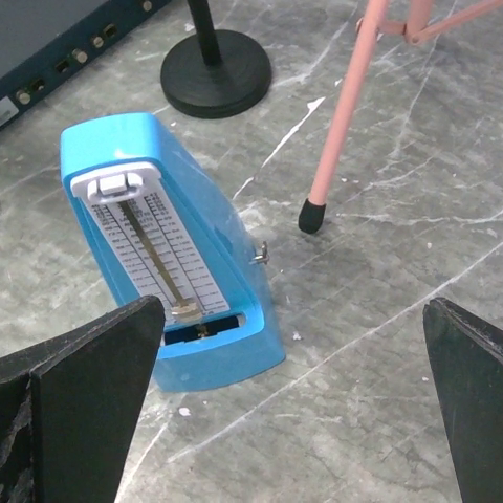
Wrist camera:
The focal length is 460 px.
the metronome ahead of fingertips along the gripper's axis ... 6 cm.
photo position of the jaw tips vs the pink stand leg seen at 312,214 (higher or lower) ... Lower.
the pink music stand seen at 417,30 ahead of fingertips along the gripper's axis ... 34 cm.
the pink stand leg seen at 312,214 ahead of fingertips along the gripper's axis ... 17 cm.
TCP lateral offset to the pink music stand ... 10 cm to the right.
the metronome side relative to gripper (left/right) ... Left.
